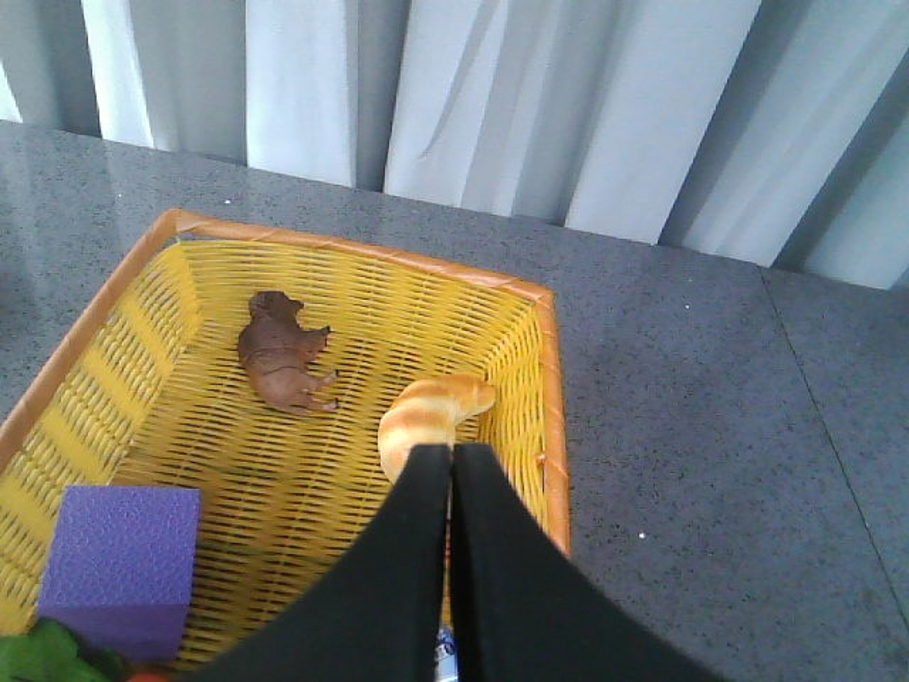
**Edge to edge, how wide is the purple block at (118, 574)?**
6.0 cm

